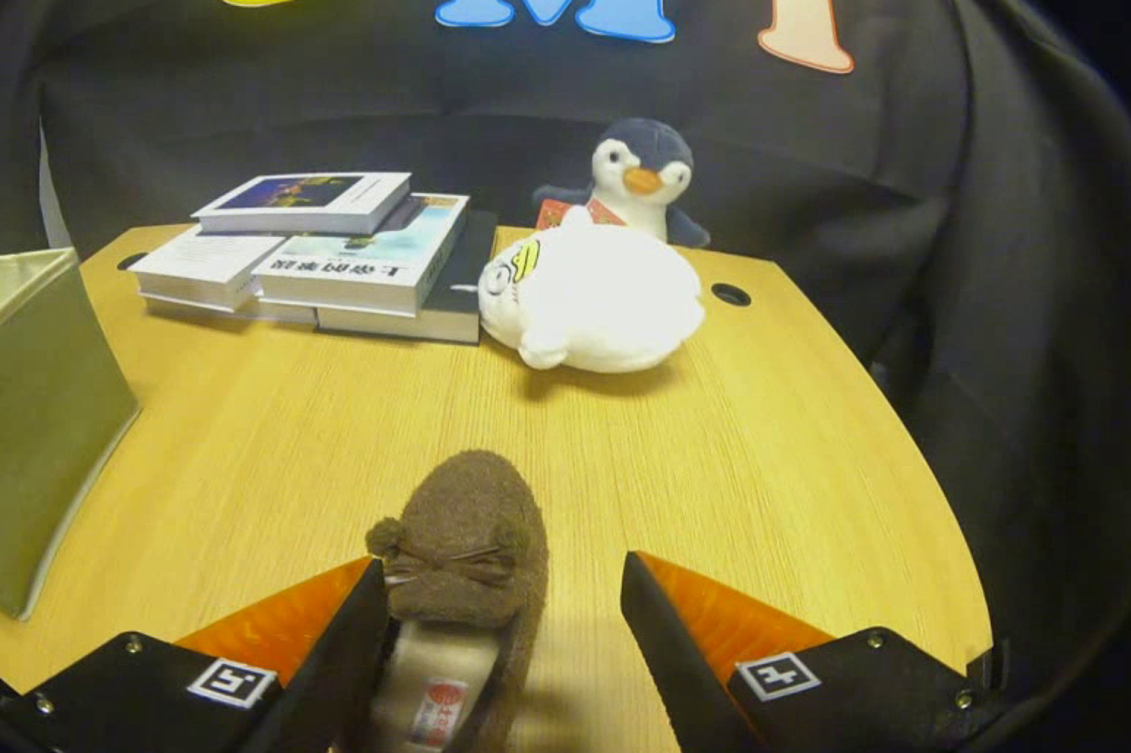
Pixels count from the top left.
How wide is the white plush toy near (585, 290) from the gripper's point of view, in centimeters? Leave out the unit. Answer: 18.7
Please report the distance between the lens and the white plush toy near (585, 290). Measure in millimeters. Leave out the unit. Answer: 366
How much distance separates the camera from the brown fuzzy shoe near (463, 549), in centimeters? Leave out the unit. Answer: 20.2
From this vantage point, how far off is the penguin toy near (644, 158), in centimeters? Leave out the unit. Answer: 40.1
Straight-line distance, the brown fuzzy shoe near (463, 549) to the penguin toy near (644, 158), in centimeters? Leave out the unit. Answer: 41.4
